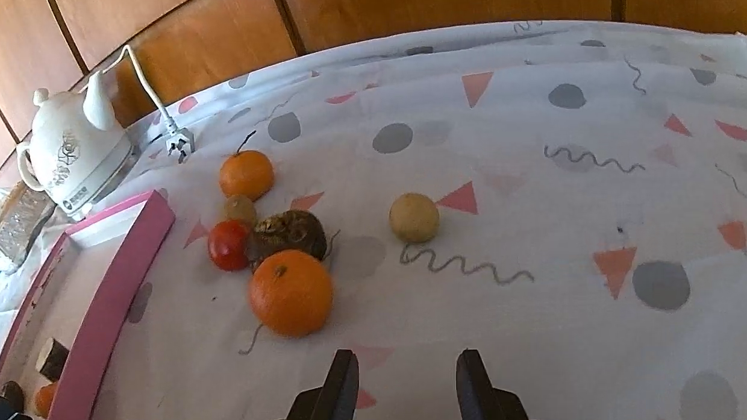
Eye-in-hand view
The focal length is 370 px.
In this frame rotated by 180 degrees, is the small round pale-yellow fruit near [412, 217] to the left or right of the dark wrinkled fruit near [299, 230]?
left

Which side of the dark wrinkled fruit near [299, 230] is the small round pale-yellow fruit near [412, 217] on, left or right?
right

